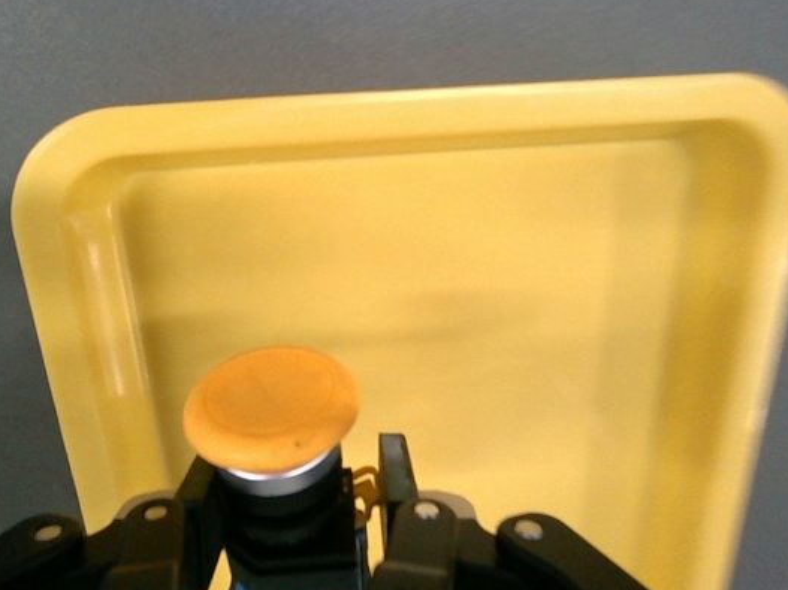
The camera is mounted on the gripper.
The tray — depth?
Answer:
22.8 cm
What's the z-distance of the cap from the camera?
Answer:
12.6 cm
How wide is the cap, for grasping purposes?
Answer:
3.9 cm
